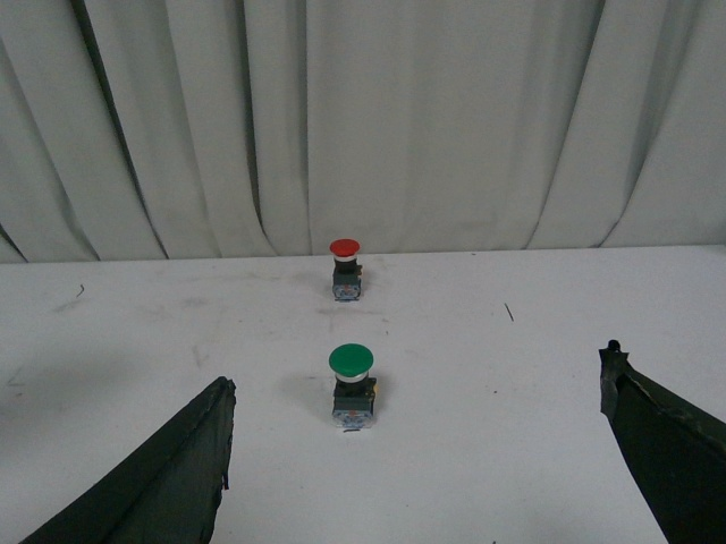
how far should the hand go to the side and up or down to be in front of the green-capped button seen at x=352, y=383
A rough figure will do.
Left 2 cm and down 20 cm.

In the direction the gripper is pointing, how far off is the green-capped button seen at x=352, y=383? A rough figure will do.
Roughly 21 cm.

